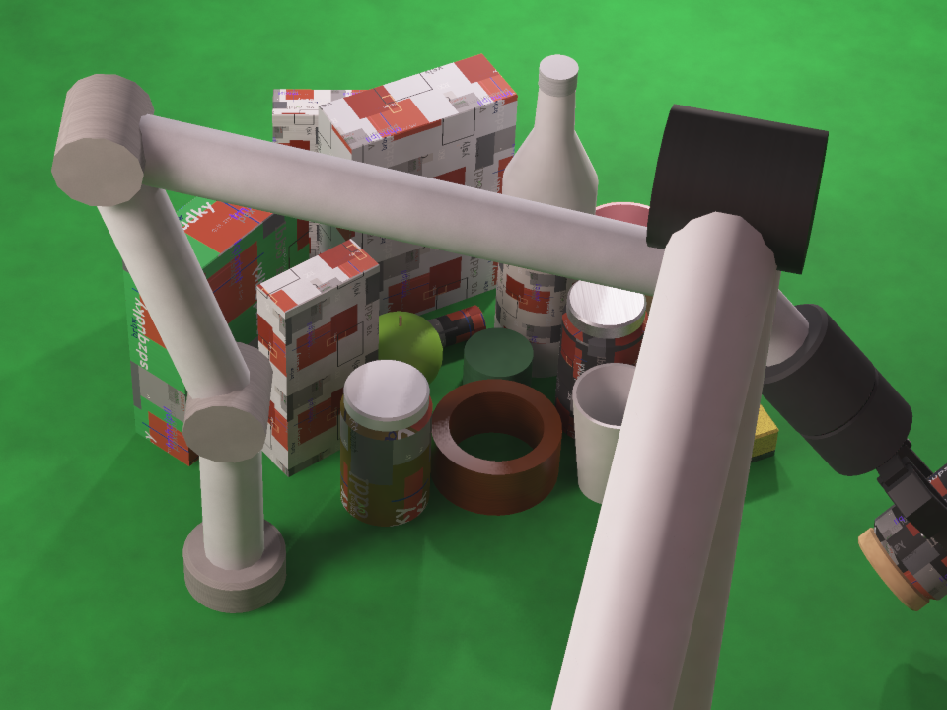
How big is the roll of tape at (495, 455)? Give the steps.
Real size ≈ 11.4 cm
Edge pixels: (493, 515), (499, 380)
Size in the image = √((499 − 493)² + (515 − 380)²) = 135 px
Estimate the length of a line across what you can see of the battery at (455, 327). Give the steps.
Real size ≈ 4.2 cm
Edge pixels: (438, 333), (483, 318)
Size in the image = √((483 − 438)² + (333 − 318)²) = 47 px
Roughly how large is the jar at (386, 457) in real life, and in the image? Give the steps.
Real size ≈ 13.5 cm
Edge pixels: (386, 360), (386, 526)
Size in the image = 526 − 360 = 166 px
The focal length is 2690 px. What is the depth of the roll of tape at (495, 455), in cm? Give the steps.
Depth = focal length × real size ÷ size in the image = 2690 × 11.4 ÷ 135 = 227.2 cm
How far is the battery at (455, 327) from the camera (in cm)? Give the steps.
Depth = focal length × real size ÷ size in the image = 2690 × 4.2 ÷ 47 = 240.4 cm
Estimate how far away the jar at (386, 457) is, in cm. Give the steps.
Depth = focal length × real size ÷ size in the image = 2690 × 13.5 ÷ 166 = 218.8 cm
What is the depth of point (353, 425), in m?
2.05
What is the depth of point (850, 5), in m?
2.61
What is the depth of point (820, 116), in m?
2.49
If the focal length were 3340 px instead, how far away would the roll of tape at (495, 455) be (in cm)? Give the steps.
Depth = focal length × real size ÷ size in the image = 3340 × 11.4 ÷ 135 = 282.0 cm
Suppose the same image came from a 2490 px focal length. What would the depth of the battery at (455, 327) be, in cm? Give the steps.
Depth = focal length × real size ÷ size in the image = 2490 × 4.2 ÷ 47 = 222.5 cm
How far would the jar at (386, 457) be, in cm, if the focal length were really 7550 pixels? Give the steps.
Depth = focal length × real size ÷ size in the image = 7550 × 13.5 ÷ 166 = 614.0 cm
